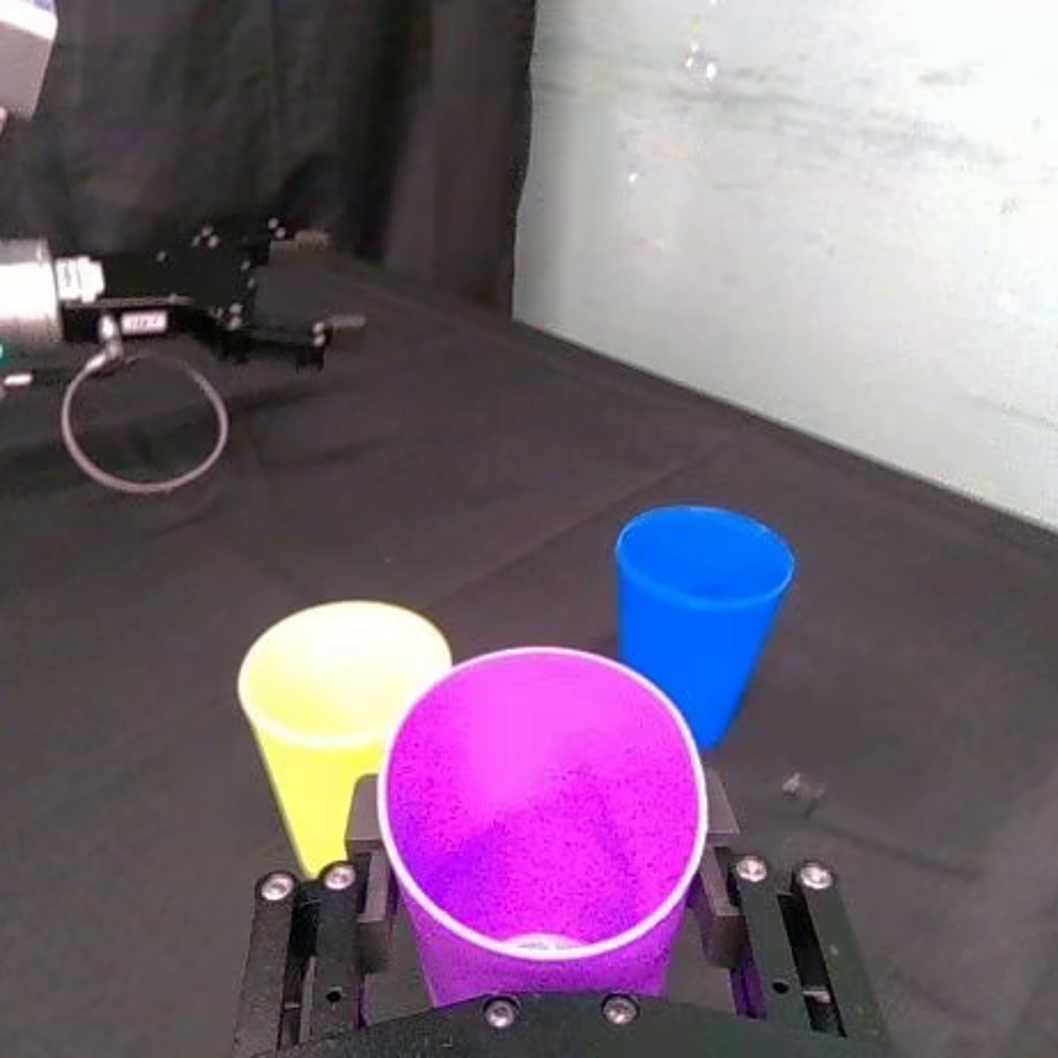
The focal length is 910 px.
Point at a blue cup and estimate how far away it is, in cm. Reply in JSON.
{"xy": [703, 570], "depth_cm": 36.9}
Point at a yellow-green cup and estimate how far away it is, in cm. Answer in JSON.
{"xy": [336, 673], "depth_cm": 30.4}
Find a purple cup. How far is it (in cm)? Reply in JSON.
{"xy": [540, 781], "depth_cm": 18.6}
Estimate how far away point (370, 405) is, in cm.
62.7
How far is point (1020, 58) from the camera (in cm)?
65.6
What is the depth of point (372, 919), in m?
0.15
